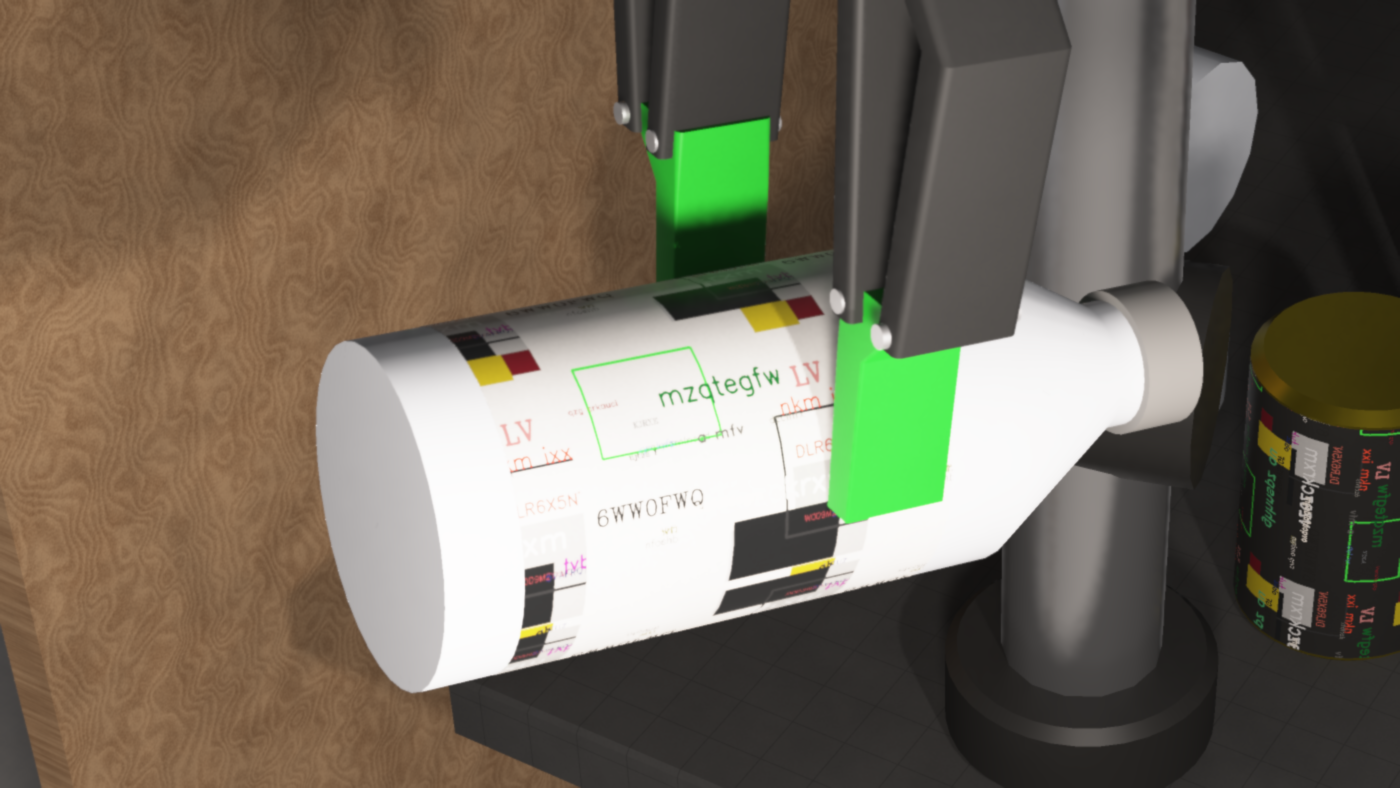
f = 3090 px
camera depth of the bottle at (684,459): 55.9 cm.
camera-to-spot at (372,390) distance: 55.9 cm.
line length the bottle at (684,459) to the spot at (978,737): 48.2 cm.
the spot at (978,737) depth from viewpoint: 102.1 cm.
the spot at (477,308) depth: 141.3 cm.
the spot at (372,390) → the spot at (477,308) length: 85.5 cm.
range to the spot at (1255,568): 106.5 cm.
